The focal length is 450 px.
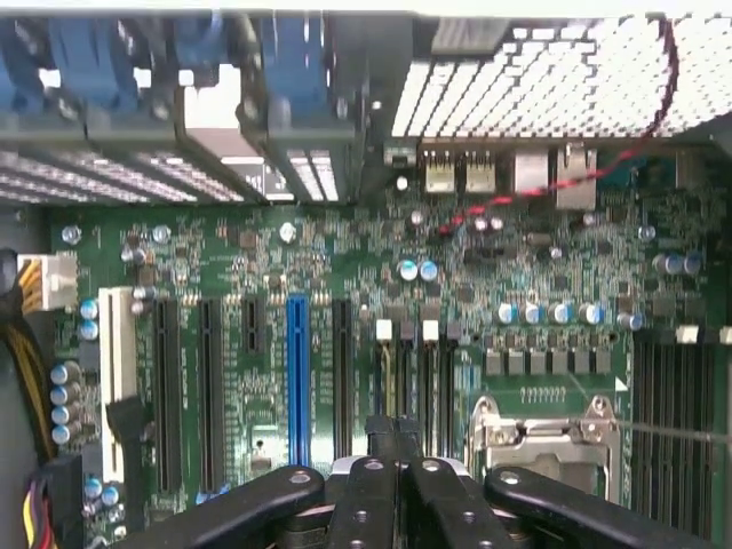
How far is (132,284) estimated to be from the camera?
0.208m

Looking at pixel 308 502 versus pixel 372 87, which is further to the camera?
pixel 372 87

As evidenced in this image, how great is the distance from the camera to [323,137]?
10.3cm

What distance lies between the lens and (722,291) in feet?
0.710

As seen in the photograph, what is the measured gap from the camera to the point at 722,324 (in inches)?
8.52

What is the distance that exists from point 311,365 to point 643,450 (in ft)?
0.542

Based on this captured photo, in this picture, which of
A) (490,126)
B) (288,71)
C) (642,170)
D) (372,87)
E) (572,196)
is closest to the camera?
(288,71)

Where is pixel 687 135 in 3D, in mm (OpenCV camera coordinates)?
(126, -56, 173)

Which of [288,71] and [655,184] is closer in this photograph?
[288,71]

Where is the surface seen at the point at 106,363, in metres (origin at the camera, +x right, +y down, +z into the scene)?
(-0.112, 0.036, 0.195)

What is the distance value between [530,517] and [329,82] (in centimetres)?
9.6

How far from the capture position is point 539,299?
0.700ft

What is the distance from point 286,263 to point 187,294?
4.9cm

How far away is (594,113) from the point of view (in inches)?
5.87

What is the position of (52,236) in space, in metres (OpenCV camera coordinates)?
(-0.145, -0.020, 0.207)

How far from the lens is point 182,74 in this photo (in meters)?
0.097

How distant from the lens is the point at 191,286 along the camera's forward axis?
0.689 feet

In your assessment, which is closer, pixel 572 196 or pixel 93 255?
pixel 572 196

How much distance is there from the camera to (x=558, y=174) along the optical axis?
0.600ft

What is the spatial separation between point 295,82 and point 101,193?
0.127 meters

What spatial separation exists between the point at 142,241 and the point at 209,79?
13.3cm

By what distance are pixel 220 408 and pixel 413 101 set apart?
159 millimetres

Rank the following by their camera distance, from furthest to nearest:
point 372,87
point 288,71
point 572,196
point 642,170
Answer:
point 642,170 → point 572,196 → point 372,87 → point 288,71
